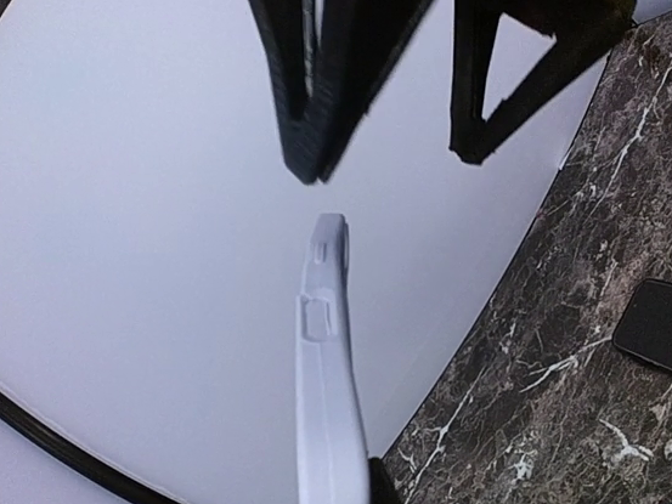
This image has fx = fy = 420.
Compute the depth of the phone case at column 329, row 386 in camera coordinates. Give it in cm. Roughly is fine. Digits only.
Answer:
8
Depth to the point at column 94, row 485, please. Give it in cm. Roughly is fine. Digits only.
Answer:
54
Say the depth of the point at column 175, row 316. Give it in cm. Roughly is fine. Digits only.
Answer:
57
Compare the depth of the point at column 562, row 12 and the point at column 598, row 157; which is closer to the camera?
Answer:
point at column 562, row 12
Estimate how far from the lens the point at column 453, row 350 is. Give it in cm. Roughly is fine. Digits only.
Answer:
62
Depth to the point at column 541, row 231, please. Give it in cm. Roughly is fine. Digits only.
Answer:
55
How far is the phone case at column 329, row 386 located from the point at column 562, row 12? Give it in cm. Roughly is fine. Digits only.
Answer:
13
